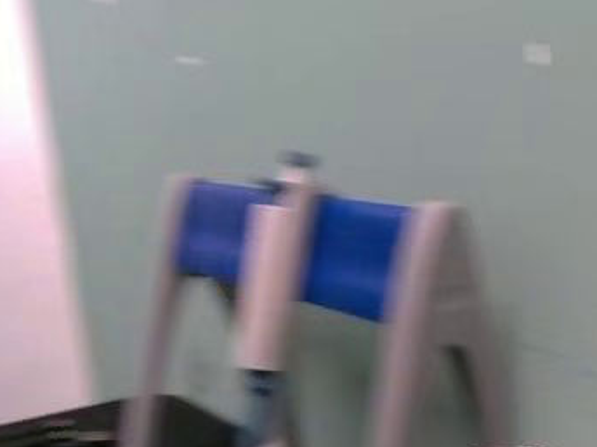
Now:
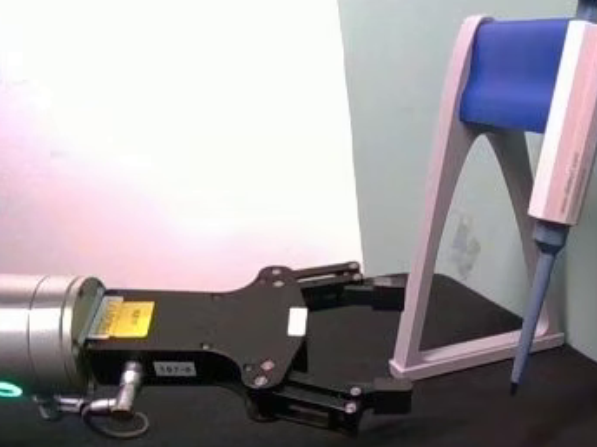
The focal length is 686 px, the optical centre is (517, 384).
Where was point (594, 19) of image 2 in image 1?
[279, 203]
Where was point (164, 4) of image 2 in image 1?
out of view
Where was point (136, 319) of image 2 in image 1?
out of view
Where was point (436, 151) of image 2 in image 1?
[152, 295]
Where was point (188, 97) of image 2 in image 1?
out of view
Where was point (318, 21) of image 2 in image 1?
[24, 143]
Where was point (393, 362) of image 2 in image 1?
out of view
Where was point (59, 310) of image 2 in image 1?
out of view
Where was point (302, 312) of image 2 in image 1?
out of view
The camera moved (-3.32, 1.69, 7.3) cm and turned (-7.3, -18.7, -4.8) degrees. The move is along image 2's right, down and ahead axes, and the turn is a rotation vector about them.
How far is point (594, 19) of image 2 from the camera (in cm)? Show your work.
In image 1: (279, 203)
Lens distortion: small
Without the rotation = (279, 203) rotated by (7.3, 18.7, 4.8) degrees = (526, 108)
Disparity in y = 108 - 19 = 89 px
Pixels from centre = 108 - 384 = -276 px
Depth = (focal length · move down - pixels from centre · move ahead) / disparity = (686 · 1.69 - (-276) · 7.3) / 89 = (1159.34 - (-2014.8)) / 89 = 3174.14 / 89 = 35.7 cm
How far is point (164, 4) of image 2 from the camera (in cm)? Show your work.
In image 1: out of view, so can't triangulate
Depth ≈ 84.8 cm
